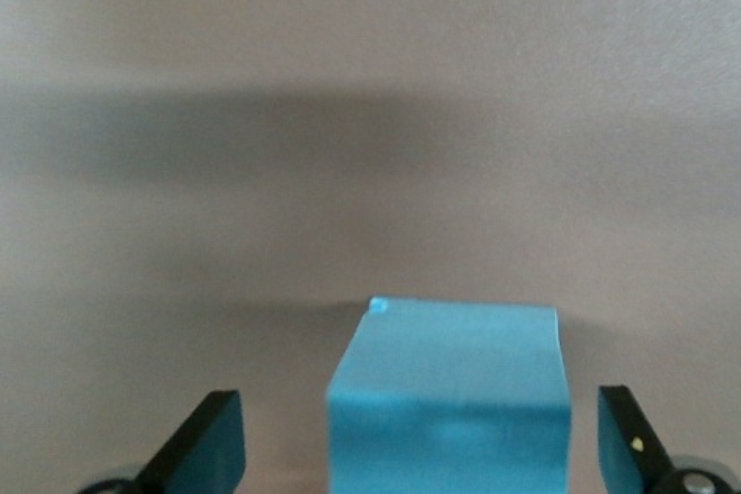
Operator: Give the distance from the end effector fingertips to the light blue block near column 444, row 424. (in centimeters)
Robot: The gap is 2.2 centimeters.
